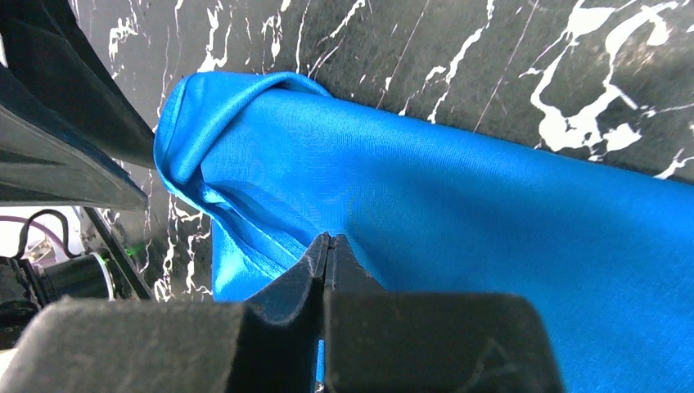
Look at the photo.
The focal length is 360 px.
For the fingers to line up with the cloth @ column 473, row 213, the hand should shift 4.9 centimeters to the right.
